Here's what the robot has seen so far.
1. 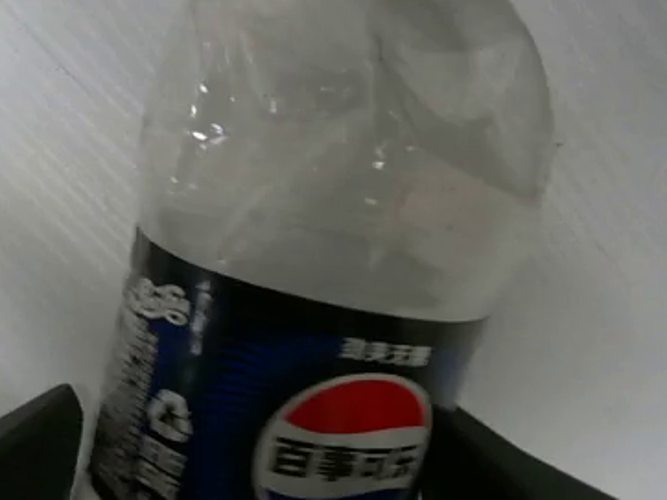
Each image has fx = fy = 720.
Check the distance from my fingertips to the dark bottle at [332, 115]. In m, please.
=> Looks like 0.074 meters.
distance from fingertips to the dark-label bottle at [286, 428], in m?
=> 0.057 meters.
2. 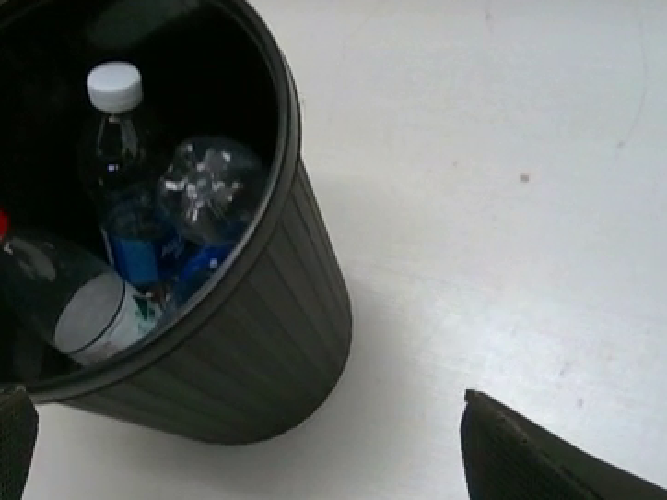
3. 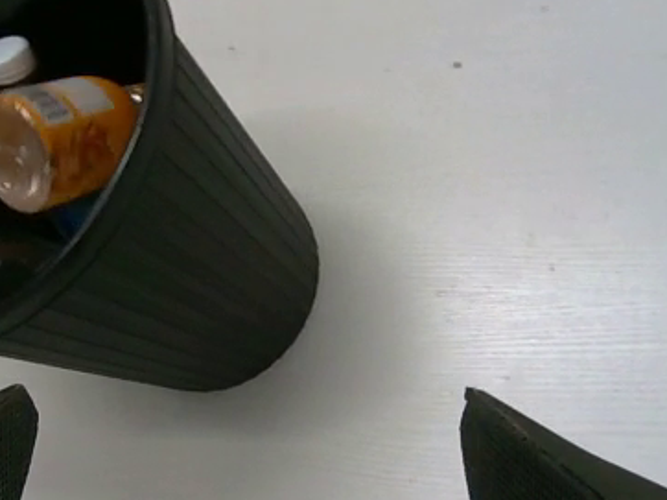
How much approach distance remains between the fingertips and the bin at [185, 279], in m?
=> The bin at [185, 279] is 0.181 meters ahead.
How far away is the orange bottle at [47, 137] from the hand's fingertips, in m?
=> About 0.279 meters straight-line.
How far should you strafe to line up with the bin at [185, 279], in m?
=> Estimate: 0.044 meters to the left.
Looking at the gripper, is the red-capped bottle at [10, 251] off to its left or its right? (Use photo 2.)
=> My answer: left.
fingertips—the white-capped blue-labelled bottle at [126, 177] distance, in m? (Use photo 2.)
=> That's about 0.342 meters.
